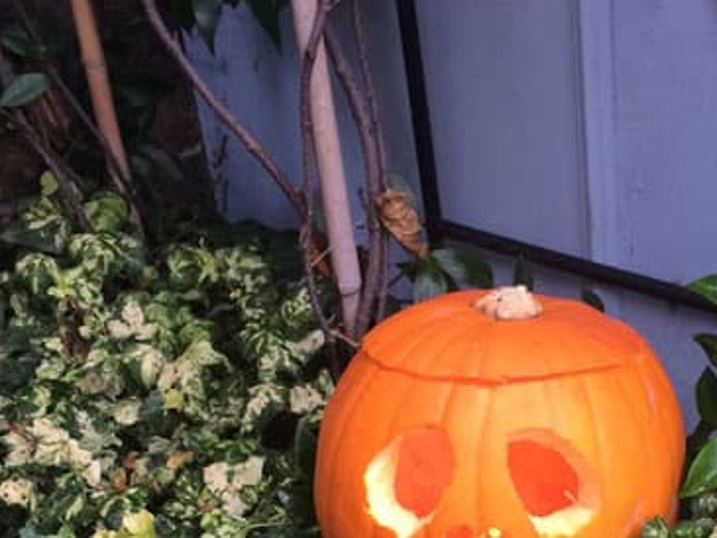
Q1. The carved pumpkin located at (492, 452) or the bamboo-like cane located at (95, 61), which one's closer?
A1. Between the bamboo-like cane located at (95, 61) and the carved pumpkin located at (492, 452), the one that comes first in depth is the carved pumpkin.

Q2. Could you work out the distance between the carved pumpkin located at (492, 452) and the bamboo-like cane located at (95, 61)? A rough figure will do.
A2. The actual distance between the carved pumpkin located at (492, 452) and the bamboo-like cane located at (95, 61) is close to 0.8 m.

